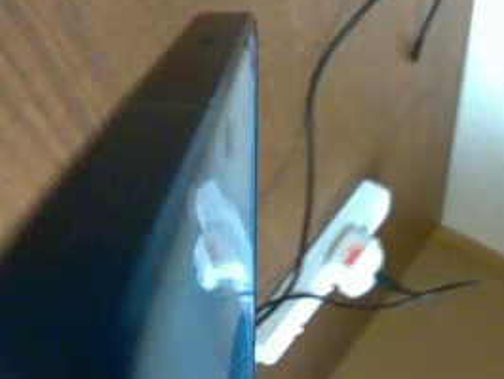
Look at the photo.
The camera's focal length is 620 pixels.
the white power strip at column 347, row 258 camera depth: 574 millimetres
